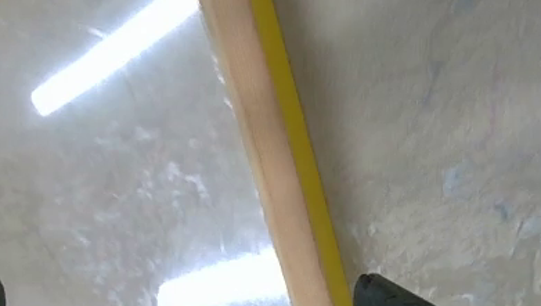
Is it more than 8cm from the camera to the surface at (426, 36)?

yes

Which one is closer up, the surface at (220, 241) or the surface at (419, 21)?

the surface at (419, 21)

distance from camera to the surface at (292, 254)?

21.0cm

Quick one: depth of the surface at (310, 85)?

20.1cm

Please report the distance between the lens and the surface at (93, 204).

24.2cm

